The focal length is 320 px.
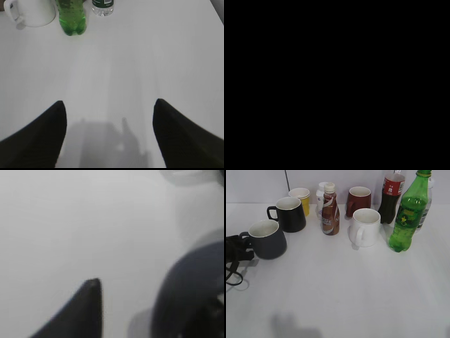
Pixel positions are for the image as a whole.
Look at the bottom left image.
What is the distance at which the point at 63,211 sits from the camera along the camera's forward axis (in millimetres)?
223

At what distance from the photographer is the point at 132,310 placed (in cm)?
15.8

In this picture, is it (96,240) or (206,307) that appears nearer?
(206,307)

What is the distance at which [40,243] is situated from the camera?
0.203 metres

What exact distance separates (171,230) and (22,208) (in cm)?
11.0

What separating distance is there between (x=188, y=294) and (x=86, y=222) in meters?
0.129

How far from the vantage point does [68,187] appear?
0.244 metres

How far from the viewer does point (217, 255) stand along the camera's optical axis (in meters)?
0.093

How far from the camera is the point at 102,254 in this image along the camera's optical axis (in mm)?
187

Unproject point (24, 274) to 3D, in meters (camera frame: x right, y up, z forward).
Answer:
(-0.049, -0.011, 0.186)

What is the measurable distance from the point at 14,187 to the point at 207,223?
153 mm

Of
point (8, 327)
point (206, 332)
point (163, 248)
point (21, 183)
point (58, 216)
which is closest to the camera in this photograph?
point (206, 332)

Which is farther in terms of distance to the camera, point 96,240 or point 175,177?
point 175,177

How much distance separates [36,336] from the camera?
0.084 m

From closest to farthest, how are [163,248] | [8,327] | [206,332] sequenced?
[206,332] < [8,327] < [163,248]

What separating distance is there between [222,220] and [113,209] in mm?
71

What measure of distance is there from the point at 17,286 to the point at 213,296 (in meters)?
0.121

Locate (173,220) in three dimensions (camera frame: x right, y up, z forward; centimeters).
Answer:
(3.9, 2.1, 19.9)

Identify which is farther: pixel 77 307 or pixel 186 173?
pixel 186 173

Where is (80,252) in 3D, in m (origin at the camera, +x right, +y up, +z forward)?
(-0.019, 0.001, 0.192)

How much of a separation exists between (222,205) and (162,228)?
4.4cm

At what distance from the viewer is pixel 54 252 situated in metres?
0.195

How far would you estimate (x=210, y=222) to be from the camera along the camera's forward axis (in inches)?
7.58
